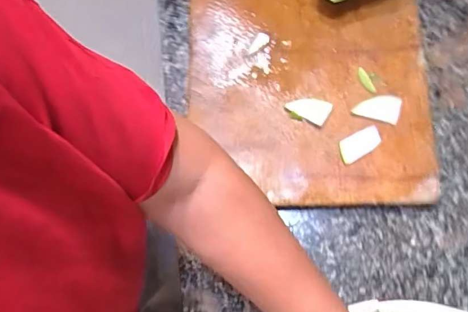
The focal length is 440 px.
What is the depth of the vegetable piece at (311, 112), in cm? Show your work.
Opposite edges: (286, 103), (328, 118)
Physical span ≈ 5.5 cm
Apparent span = √((328 − 286)² + (118 − 103)²) = 45 px
Depth = focal length × physical span ÷ apparent span = 440 × 5.5 ÷ 45 = 53.8 cm
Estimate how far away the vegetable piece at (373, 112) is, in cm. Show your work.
Opposite edges: (352, 107), (399, 119)
Physical span ≈ 5.8 cm
Apparent span = √((399 − 352)² + (119 − 107)²) = 49 px
Depth = focal length × physical span ÷ apparent span = 440 × 5.8 ÷ 49 = 52.1 cm
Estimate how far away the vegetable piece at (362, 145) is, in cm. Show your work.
Opposite edges: (340, 155), (379, 133)
Physical span ≈ 5.5 cm
Apparent span = √((379 − 340)² + (155 − 133)²) = 45 px
Depth = focal length × physical span ÷ apparent span = 440 × 5.5 ÷ 45 = 53.8 cm
